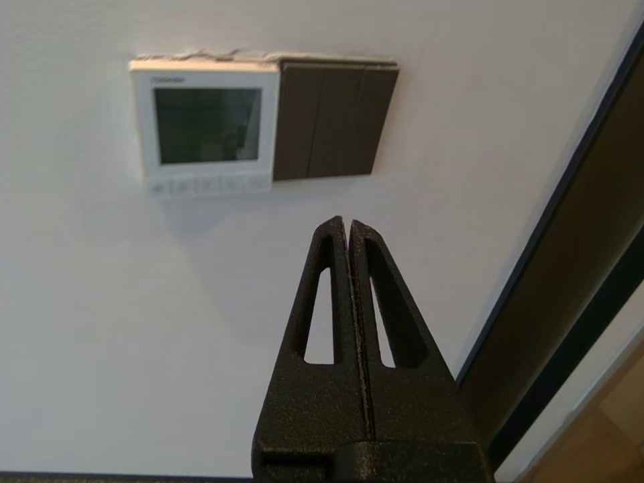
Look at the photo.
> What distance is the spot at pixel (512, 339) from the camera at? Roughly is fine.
658 mm from the camera.
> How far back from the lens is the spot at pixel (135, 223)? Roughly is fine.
It's 305 mm away.
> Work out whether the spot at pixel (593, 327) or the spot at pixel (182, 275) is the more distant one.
The spot at pixel (593, 327) lies farther out.
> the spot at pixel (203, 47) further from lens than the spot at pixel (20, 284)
no
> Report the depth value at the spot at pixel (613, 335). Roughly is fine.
Roughly 767 mm.
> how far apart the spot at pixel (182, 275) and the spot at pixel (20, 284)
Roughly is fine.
Looks like 110 mm.
